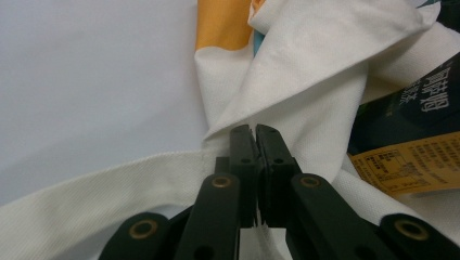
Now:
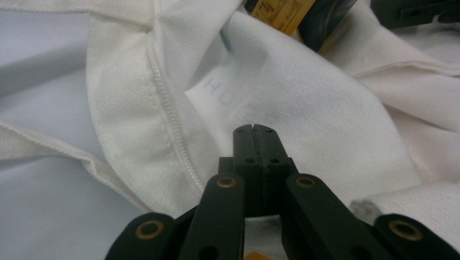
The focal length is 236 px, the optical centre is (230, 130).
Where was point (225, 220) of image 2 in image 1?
on the gripper
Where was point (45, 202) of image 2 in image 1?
out of view
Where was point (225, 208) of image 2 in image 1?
on the gripper
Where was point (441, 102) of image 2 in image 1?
out of view
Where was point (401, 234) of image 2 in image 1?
on the gripper
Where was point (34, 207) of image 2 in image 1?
out of view
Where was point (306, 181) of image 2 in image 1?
on the gripper
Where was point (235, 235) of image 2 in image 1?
on the gripper
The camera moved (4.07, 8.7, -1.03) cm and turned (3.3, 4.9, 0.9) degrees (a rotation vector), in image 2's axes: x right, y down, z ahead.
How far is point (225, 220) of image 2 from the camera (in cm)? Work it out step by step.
Same point in image 1: it moves with the camera, so can't triangulate
Depth by eye ~ 5.6 cm
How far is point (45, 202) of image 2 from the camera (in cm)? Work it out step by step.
Same point in image 1: out of view, so can't triangulate
Depth by eye ~ 11.0 cm
